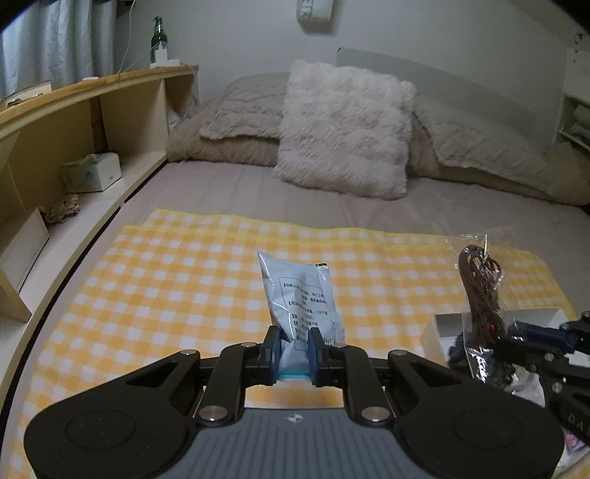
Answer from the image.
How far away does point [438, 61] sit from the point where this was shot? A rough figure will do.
82 cm.
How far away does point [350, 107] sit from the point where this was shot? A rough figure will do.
60 cm.
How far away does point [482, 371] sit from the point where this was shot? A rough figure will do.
16 cm.
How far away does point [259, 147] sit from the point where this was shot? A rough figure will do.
75 cm.
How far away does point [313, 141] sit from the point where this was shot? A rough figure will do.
65 cm.
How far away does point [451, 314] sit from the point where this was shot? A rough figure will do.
33 cm.
